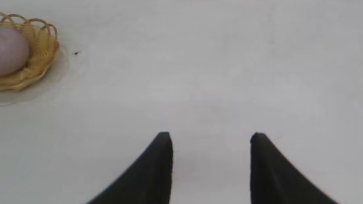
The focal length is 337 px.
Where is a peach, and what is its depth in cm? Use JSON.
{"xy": [10, 48], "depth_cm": 35.8}
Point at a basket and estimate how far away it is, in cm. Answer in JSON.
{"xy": [41, 49], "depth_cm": 39.1}
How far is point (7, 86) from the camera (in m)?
0.36
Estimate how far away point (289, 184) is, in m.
0.09
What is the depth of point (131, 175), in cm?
9.0
